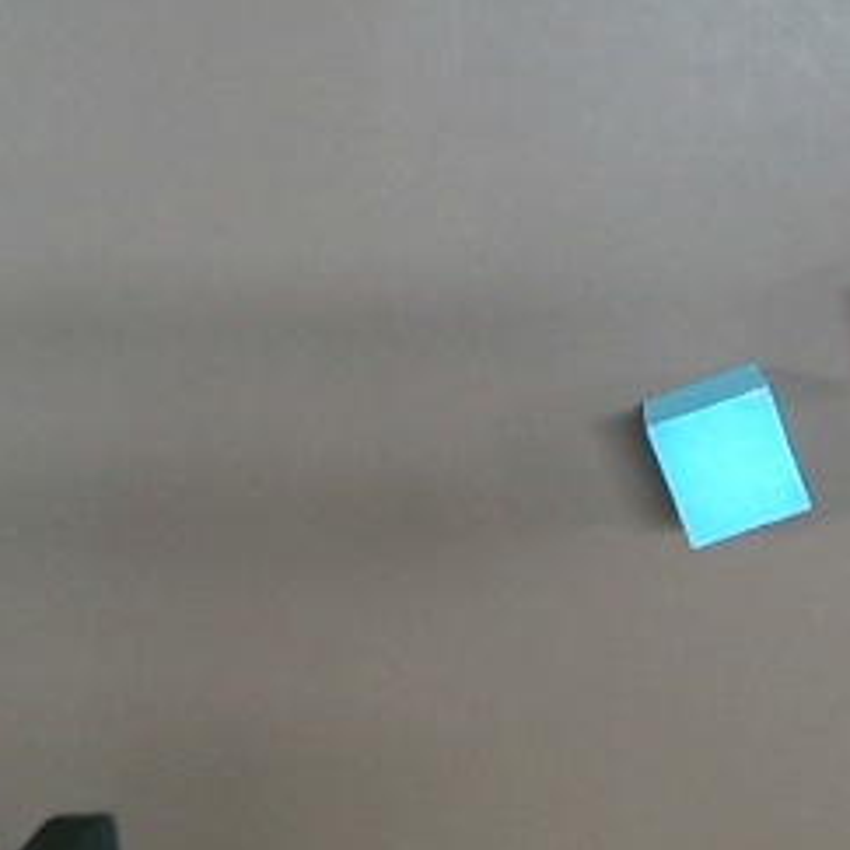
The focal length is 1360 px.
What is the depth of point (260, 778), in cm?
69.7
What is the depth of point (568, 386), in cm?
66.4
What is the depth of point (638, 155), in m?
0.646
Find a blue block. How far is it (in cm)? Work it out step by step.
Location: (718, 431)
Endpoints: (666, 476), (785, 435)
Apparent span = sqrt((785 - 666)^2 + (476 - 435)^2) = 126 px
Physical span: about 5.7 cm
Depth = focal length * physical span / apparent span = 1360 * 5.7 / 126 = 61.5 cm
